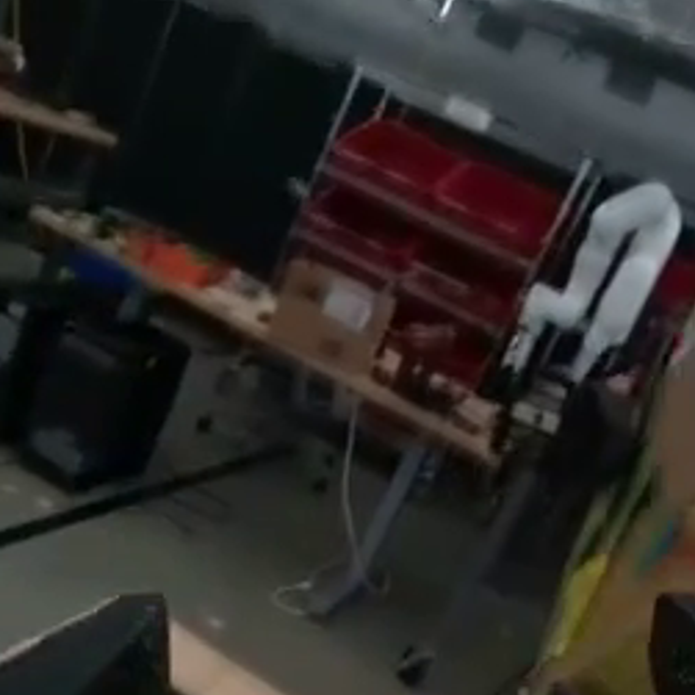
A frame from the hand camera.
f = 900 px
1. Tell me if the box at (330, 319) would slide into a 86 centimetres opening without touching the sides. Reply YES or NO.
YES.
